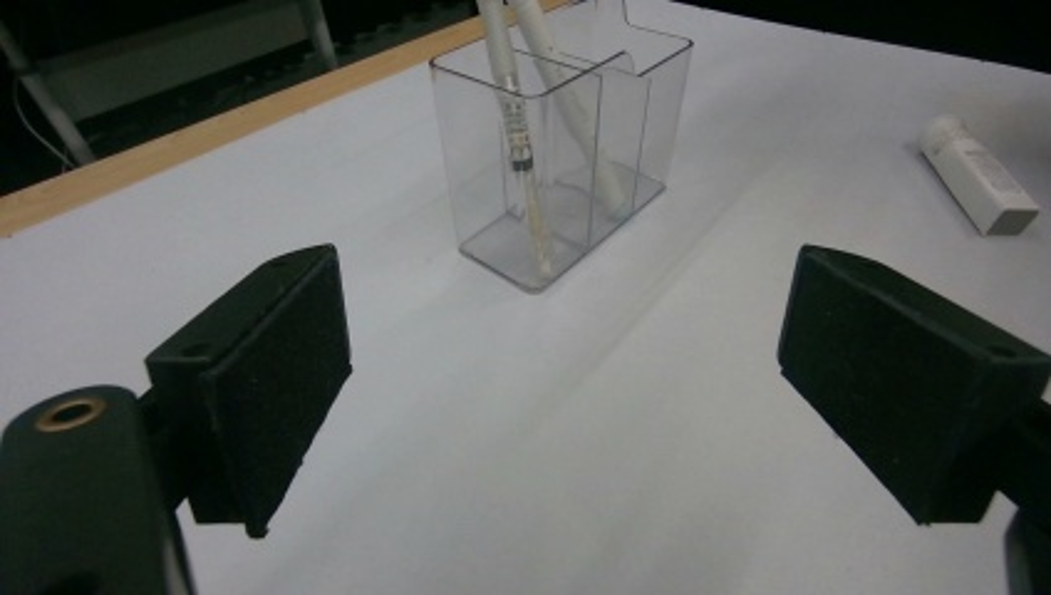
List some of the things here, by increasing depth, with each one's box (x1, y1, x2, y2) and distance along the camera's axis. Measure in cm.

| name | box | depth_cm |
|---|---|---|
| clear plastic pen holder | [431, 0, 692, 293] | 22.1 |
| white pen | [476, 0, 553, 278] | 24.0 |
| white pen | [508, 0, 632, 218] | 27.0 |
| white plastic bottle | [922, 114, 1039, 236] | 29.4 |

